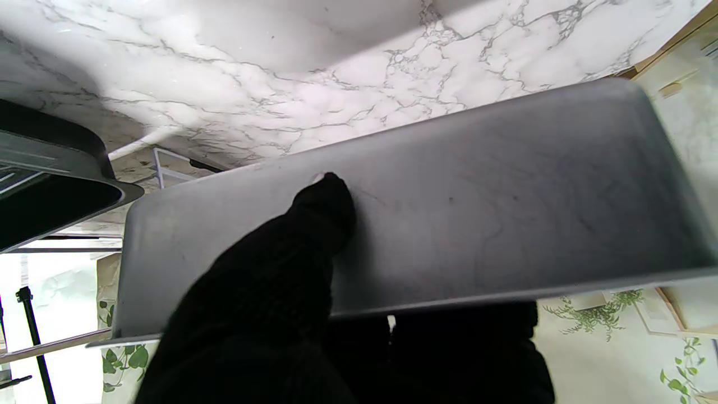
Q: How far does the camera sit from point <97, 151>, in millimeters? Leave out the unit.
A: 261
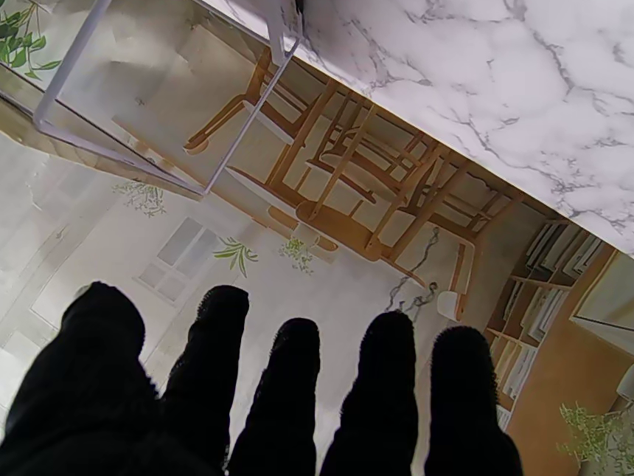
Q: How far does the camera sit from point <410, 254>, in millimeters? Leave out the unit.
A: 762
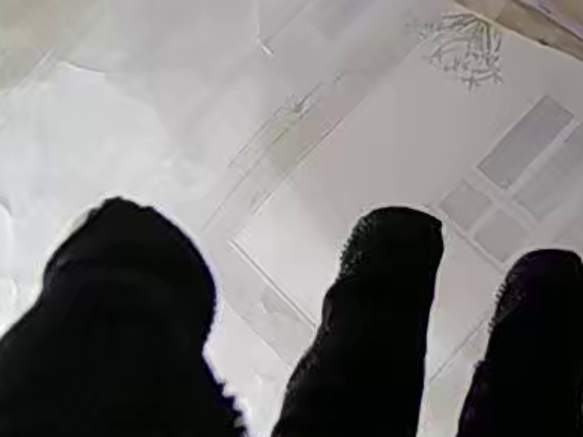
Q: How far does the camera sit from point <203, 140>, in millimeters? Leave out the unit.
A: 800
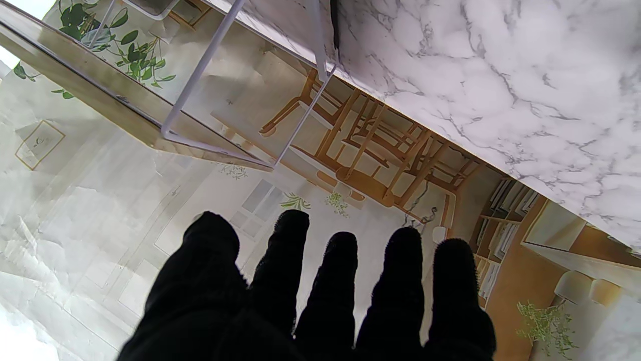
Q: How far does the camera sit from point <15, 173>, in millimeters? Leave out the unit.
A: 750
